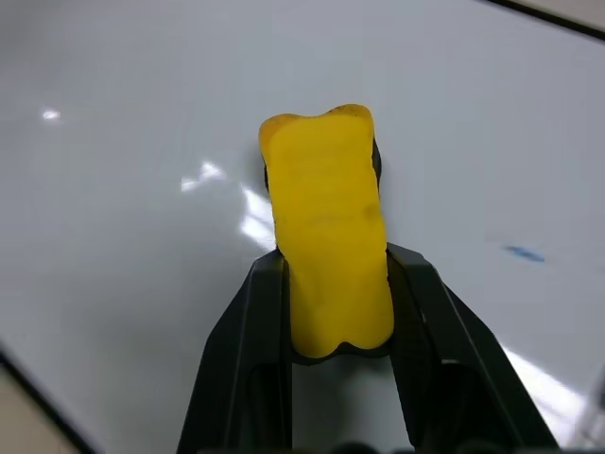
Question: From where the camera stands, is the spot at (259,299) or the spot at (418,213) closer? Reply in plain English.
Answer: The spot at (259,299) is the nearer one.

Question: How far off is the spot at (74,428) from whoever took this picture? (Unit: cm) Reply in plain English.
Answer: About 10.3 centimeters from the camera.

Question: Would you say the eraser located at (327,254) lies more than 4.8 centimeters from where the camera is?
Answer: Yes.

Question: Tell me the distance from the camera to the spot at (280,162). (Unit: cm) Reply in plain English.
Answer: Around 10.4 centimeters.

